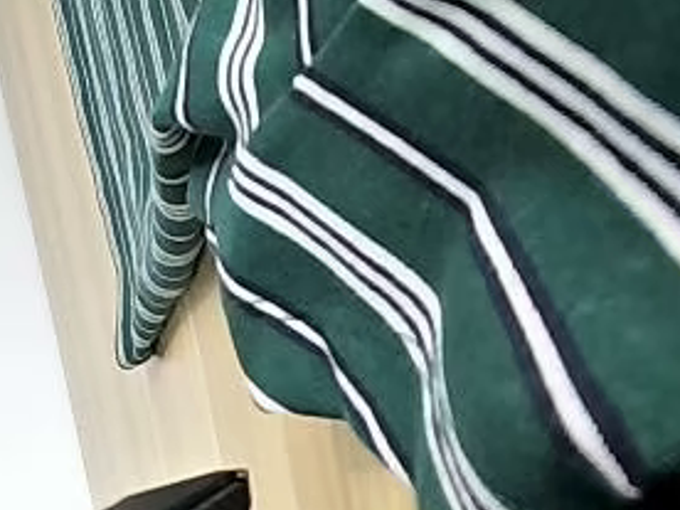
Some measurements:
(1) Point x=607, y=291 is how far from point x=279, y=323, in mm?
Solution: 78 millimeters
(2) How far does point x=570, y=109 lie from the point of view of this shot, in mm?
Solution: 79 millimeters
(3) Calculate the distance from point x=434, y=55 to point x=562, y=70. Answer in mm.
Solution: 18 millimeters
(4) Depth order question: does point x=188, y=80 come after point x=252, y=50 going away from the camera? (yes/no)
Solution: Yes
(5) How far does the camera sit from point x=434, y=55, in mm?
Solution: 92 millimeters
(6) Estimate depth: point x=607, y=291. Answer in mm.
Solution: 73 millimeters
(7) What's the camera's distance to point x=279, y=323, in mm?
Solution: 141 millimeters
(8) What's the distance to point x=562, y=70 from the camera position, in mm?
Solution: 79 millimeters
